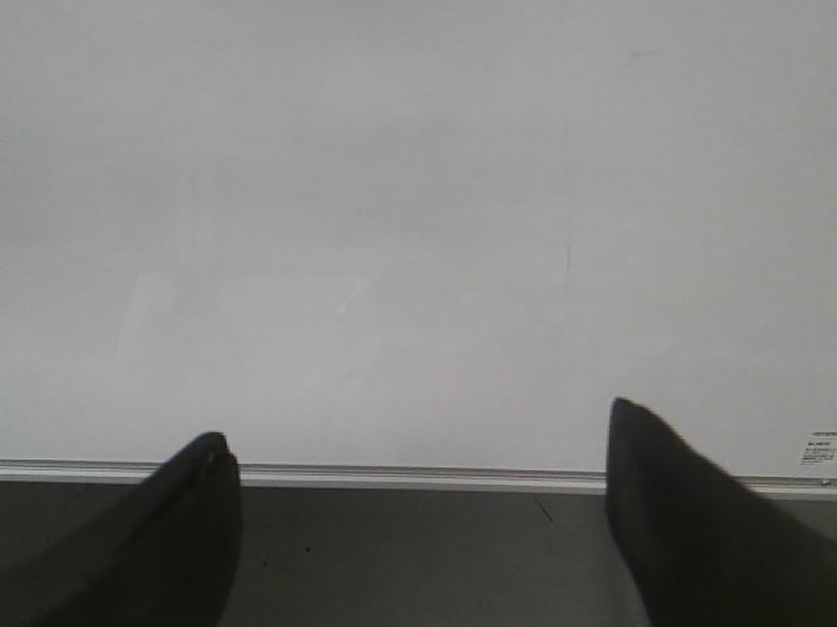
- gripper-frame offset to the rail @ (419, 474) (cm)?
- left: 0.2 cm, down: 17.2 cm and forward: 23.9 cm
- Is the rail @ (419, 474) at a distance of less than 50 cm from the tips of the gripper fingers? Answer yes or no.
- yes
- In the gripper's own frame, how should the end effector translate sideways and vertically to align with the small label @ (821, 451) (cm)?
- right: 23.7 cm and down: 14.9 cm
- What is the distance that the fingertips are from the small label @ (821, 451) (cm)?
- 36.4 cm
